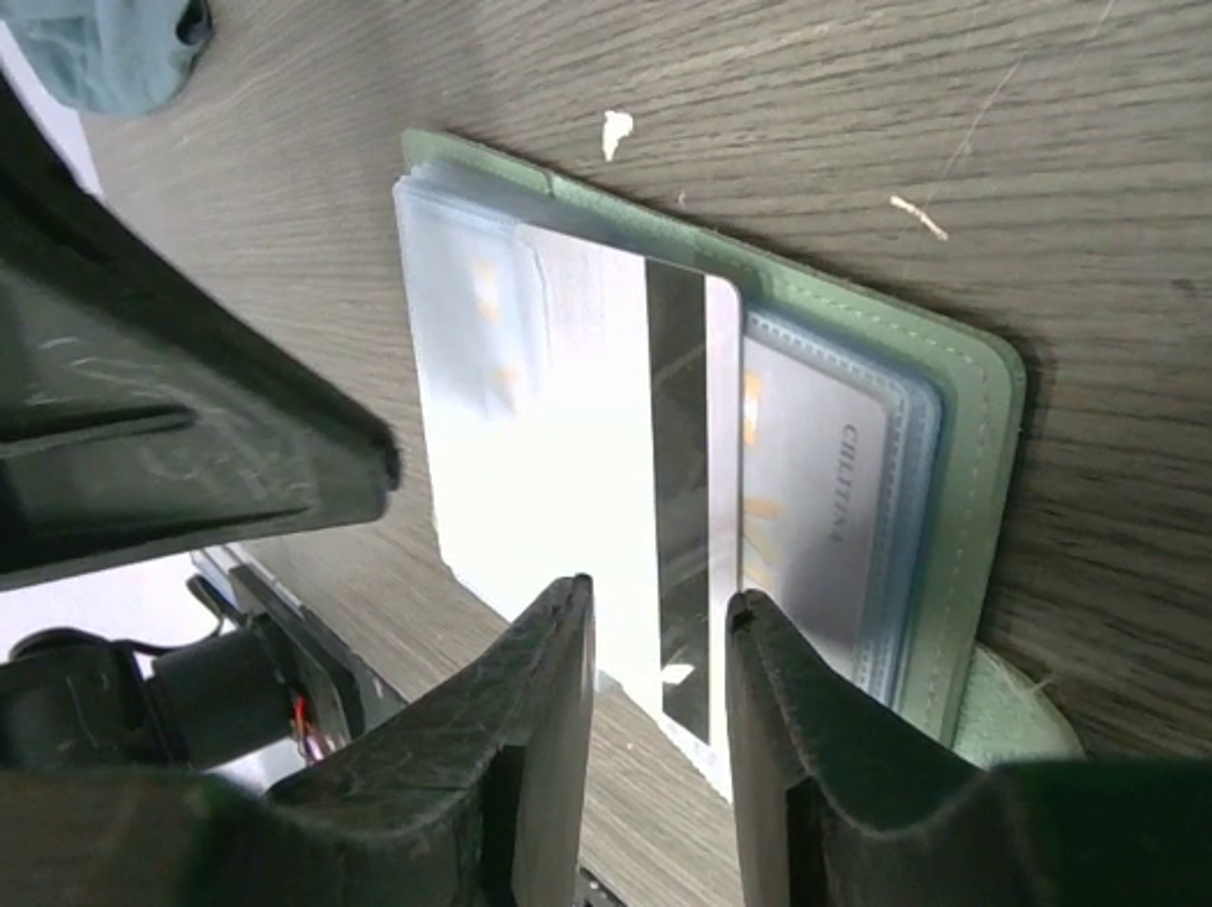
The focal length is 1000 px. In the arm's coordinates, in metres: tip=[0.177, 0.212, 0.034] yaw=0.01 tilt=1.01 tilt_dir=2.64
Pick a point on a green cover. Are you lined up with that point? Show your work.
Green cover: at (970, 363)
Where the gripper would land, going straight down: (781, 558)
Error right in the picture ≈ 0.036 m
Error up in the picture ≈ 0.044 m
Picture right, in the arm's axes = (cos(yaw), sin(yaw)) = (cos(0.01), sin(0.01)) = (1.000, 0.010)
Picture up, in the arm's axes = (-sin(yaw), cos(yaw)) = (-0.010, 1.000)
Move = error right · picture right + error up · picture up = 0.036 · (1.000, 0.010) + 0.044 · (-0.010, 1.000) = (0.036, 0.044) m
Target = tip + move = (0.177, 0.212) + (0.036, 0.044) = (0.213, 0.256) m
Distance to move = √(0.036² + 0.044²) = 0.057 m
Lined up (within 0.02 m)? 0.057 ≥ 0.02, so no
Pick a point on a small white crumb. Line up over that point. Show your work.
Small white crumb: at (617, 128)
Where the gripper would land, going straight down: (781, 558)
Error right in the picture ≈ -0.040 m
Error up in the picture ≈ 0.063 m
Picture right, in the arm's axes = (cos(yaw), sin(yaw)) = (cos(0.01), sin(0.01)) = (1.000, 0.010)
Picture up, in the arm's axes = (-sin(yaw), cos(yaw)) = (-0.010, 1.000)
Move = error right · picture right + error up · picture up = -0.040 · (1.000, 0.010) + 0.063 · (-0.010, 1.000) = (-0.041, 0.063) m
Target = tip + move = (0.177, 0.212) + (-0.041, 0.063) = (0.136, 0.275) m
Distance to move = √((-0.041)² + 0.063²) = 0.075 m
Lined up before the move (within 0.02 m)? 0.075 ≥ 0.02, so no
